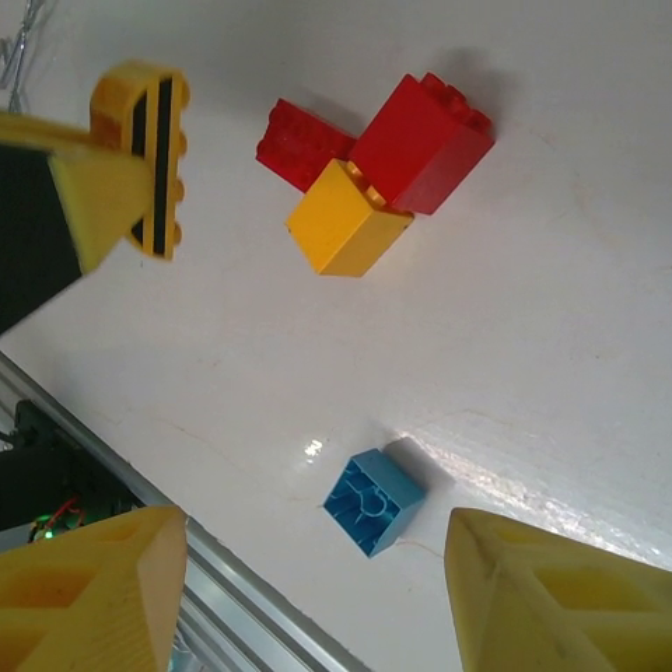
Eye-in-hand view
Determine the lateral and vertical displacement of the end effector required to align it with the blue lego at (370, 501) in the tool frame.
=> 2.6 cm to the right, 10.6 cm down
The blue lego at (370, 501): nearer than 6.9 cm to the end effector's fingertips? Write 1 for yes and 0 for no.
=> 0
